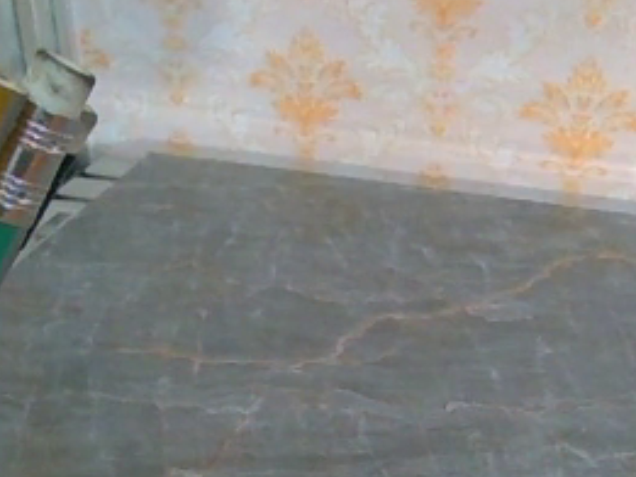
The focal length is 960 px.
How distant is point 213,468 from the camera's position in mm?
296

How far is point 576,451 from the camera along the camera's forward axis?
0.299 metres

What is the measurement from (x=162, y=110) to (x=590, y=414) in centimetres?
31.8

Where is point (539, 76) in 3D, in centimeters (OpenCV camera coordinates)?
(11.0, -8.0, 47.8)

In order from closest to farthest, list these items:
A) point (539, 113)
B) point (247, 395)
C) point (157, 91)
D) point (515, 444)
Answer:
point (515, 444), point (247, 395), point (539, 113), point (157, 91)

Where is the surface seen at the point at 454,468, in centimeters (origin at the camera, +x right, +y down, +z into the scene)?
(4.3, 7.2, 29.3)

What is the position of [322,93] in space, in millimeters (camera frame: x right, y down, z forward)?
(4, -74, 516)

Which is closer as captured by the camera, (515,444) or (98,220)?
(515,444)

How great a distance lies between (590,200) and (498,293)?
11.5cm

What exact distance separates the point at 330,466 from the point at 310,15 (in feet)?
0.899

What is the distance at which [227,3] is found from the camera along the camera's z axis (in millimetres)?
511

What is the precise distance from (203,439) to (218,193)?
194 millimetres

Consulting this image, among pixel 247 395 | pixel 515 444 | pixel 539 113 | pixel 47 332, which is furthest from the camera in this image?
pixel 539 113

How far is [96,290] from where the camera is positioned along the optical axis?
1.298ft

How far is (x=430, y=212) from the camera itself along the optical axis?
0.463 m

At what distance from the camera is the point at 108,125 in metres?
0.561

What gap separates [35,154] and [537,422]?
23.8 cm

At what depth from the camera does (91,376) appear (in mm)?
342

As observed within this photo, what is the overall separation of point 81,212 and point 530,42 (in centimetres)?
22.8

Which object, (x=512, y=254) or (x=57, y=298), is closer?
(x=57, y=298)

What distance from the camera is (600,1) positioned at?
0.455 m

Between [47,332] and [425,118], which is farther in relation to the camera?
[425,118]

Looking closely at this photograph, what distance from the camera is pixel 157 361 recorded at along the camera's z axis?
1.146 feet
